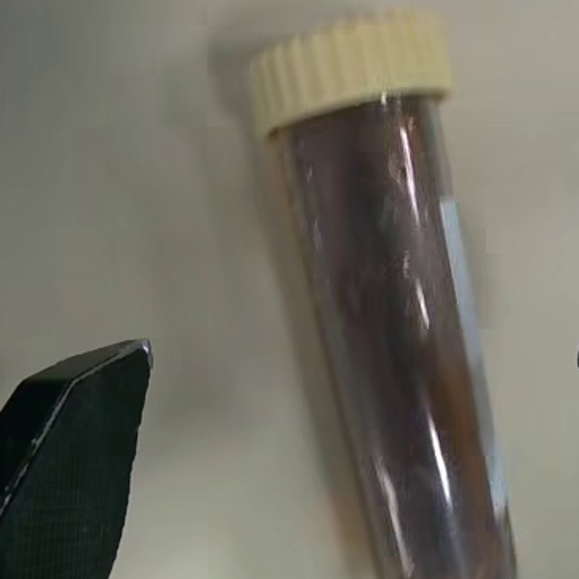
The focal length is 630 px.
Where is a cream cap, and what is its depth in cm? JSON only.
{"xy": [353, 70], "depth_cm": 10.5}
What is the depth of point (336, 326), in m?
0.117
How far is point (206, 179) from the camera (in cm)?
13.0
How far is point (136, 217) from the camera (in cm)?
13.1
